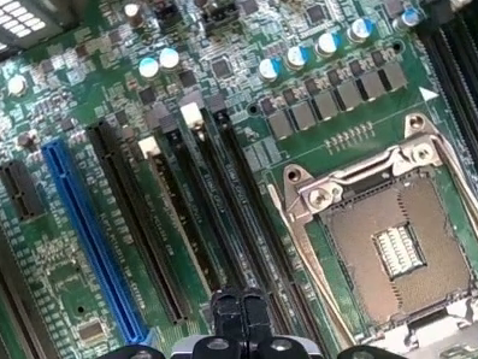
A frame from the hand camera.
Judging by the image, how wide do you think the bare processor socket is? Approx. 4.7cm
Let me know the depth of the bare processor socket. Approx. 19.9cm
